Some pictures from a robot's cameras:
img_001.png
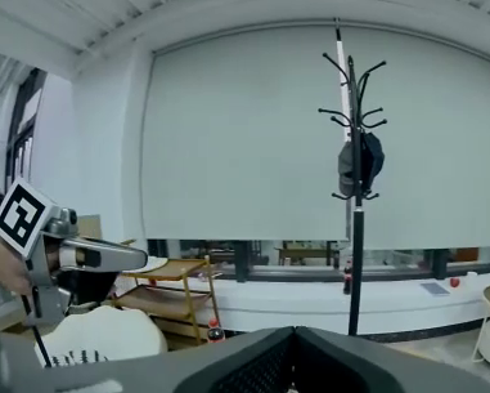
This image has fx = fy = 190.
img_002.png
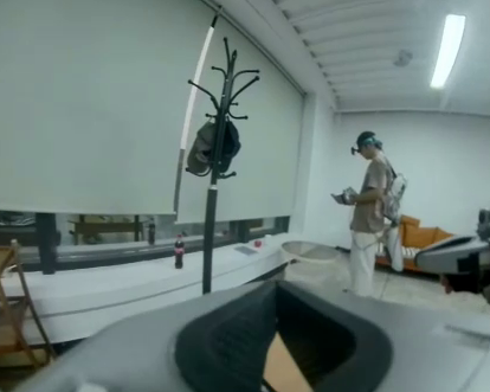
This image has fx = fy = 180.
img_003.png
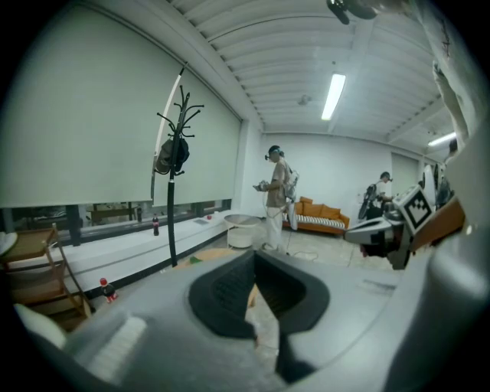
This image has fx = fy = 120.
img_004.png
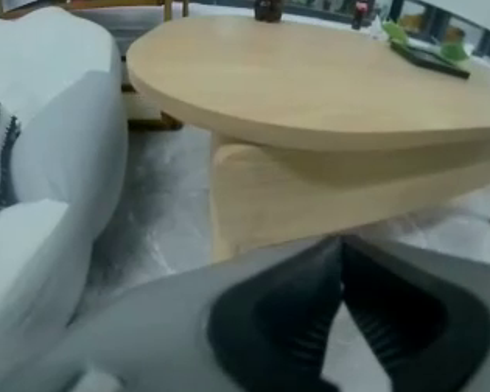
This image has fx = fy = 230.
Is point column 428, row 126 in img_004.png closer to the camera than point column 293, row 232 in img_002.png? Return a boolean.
true
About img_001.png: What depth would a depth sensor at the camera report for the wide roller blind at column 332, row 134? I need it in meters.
1.27
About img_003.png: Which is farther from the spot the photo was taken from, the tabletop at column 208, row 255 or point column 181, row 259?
point column 181, row 259
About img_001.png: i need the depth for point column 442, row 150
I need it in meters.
0.99
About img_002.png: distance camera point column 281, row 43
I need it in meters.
1.54
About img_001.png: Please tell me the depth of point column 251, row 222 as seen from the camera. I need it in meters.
1.43
